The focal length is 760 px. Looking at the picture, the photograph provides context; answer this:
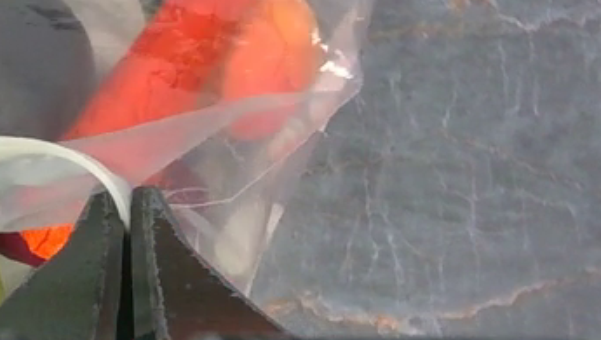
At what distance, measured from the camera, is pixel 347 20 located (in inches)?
12.69

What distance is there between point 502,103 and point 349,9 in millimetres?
82

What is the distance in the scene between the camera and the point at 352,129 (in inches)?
13.56

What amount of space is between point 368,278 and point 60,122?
0.177m

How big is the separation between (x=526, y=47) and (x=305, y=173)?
0.364ft

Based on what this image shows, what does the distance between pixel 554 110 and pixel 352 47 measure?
0.095 meters

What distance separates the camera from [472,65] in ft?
1.151

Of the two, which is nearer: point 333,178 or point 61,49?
point 61,49

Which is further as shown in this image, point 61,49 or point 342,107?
point 342,107

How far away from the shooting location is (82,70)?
0.225 metres

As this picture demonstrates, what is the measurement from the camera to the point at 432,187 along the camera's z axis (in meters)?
0.352

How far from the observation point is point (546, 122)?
1.174ft

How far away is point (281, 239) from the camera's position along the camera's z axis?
0.342m

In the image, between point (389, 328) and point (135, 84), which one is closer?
point (135, 84)

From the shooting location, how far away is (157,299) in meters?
0.089

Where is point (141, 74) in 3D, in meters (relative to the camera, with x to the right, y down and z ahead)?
(-0.050, -0.030, 0.233)

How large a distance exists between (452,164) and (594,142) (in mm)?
62

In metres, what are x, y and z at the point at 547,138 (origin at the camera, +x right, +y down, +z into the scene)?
(0.105, -0.015, 0.359)

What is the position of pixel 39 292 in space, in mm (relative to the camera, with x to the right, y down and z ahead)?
(-32, 15, 88)

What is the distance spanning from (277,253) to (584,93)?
0.151m

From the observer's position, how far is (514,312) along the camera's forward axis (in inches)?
14.24
